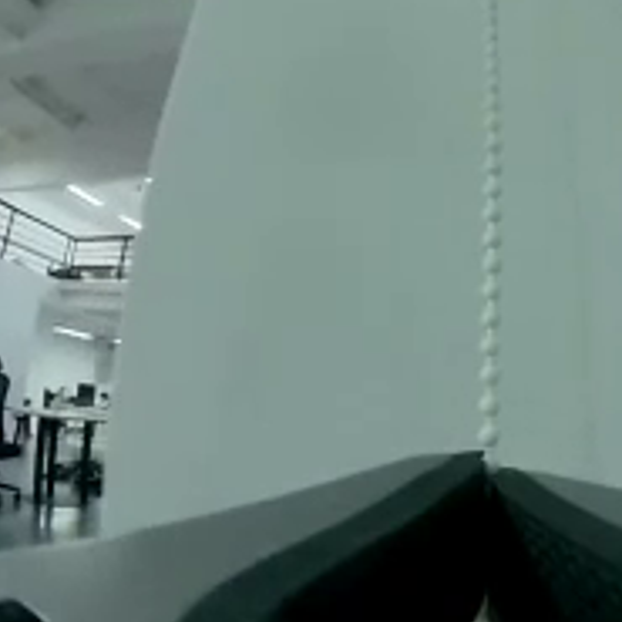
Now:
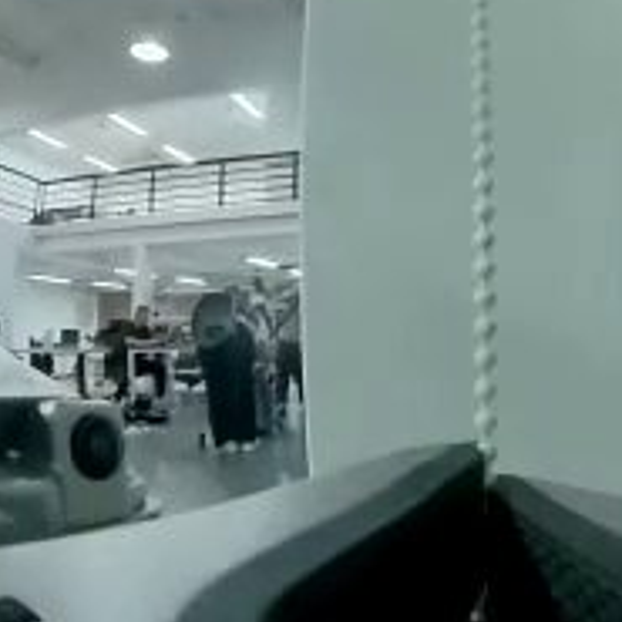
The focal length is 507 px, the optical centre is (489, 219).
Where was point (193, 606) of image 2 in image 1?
on the gripper
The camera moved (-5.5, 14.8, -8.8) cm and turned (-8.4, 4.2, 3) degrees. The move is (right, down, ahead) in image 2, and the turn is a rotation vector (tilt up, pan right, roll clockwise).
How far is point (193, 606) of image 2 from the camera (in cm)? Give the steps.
Same point in image 1: it moves with the camera, so can't triangulate
Estimated depth: about 5.3 cm
